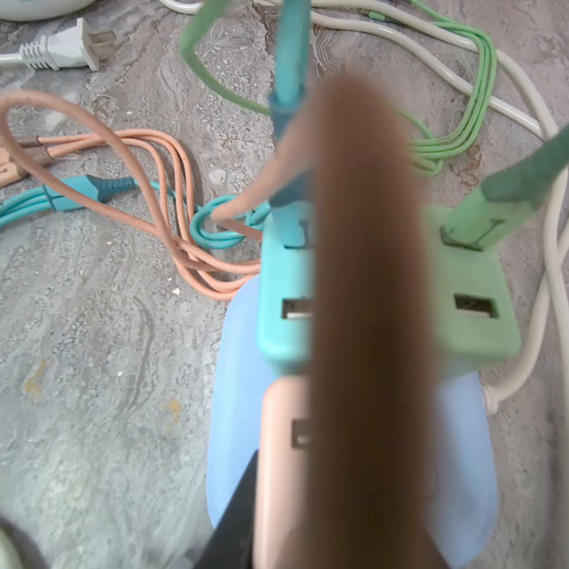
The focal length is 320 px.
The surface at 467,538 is 1.2 inches above the table.
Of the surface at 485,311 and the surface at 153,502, the surface at 485,311 is higher.
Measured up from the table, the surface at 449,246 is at 3.1 inches.
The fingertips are 1.7 inches off the table.
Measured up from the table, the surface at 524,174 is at 4.0 inches.
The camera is 5.9 inches above the table.
